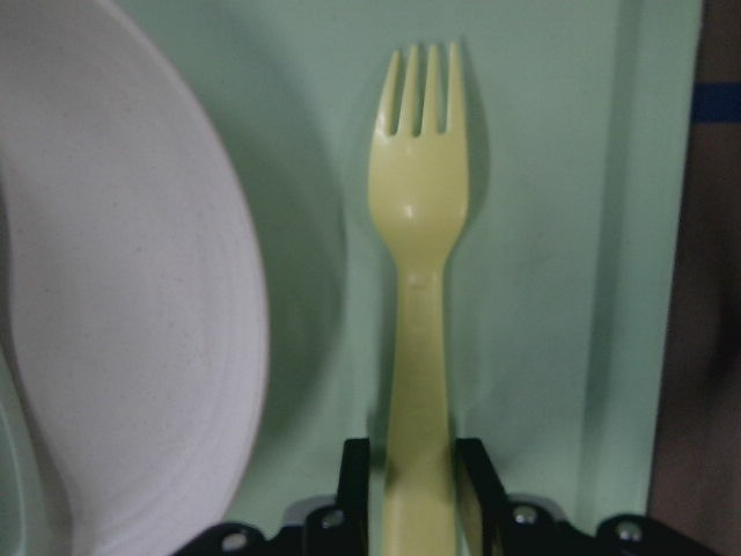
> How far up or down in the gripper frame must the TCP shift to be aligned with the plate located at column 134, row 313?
up by 0.048 m
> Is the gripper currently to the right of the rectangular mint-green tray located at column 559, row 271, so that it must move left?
no
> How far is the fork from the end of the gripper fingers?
0.089 m
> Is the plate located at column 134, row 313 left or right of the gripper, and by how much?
left by 0.082 m
